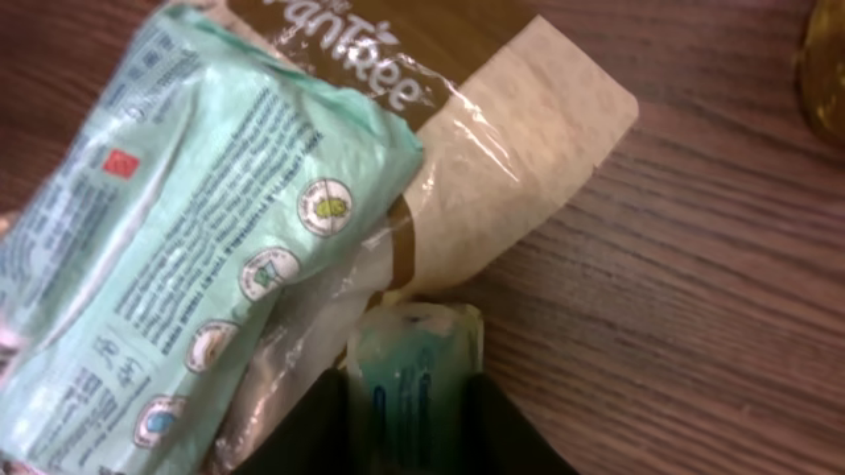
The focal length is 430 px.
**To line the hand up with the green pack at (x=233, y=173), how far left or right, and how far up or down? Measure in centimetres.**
left by 4.1, up by 4.4

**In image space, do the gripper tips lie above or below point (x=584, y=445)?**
above

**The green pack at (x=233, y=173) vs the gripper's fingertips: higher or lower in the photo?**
higher

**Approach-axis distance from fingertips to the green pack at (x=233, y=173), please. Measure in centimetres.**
2.0

